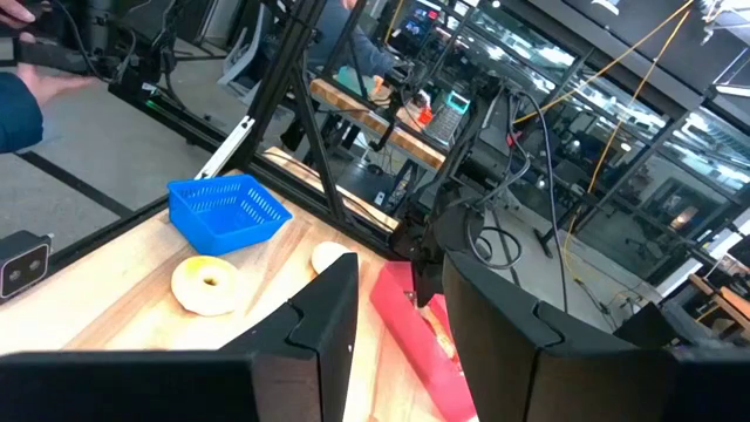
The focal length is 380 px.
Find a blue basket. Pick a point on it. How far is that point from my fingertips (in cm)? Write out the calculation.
Where the fingertips would meet: pixel (409, 276), depth ≈ 10.9 cm
Blue basket: pixel (227, 216), depth ≈ 61.6 cm
Ahead = object depth − fingertip depth = 61.6 − 10.9 = 50.7 cm
Right of the fingertips ≈ -24.3 cm
Down from the fingertips ≈ -1.0 cm
Straight-line distance = √(ahead² + right² + down²) = √(50.7² + (-24.3)² + (-1.0)²) = 56.2 cm
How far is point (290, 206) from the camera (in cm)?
73.6
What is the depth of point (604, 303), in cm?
373.2
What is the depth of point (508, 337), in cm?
7.0
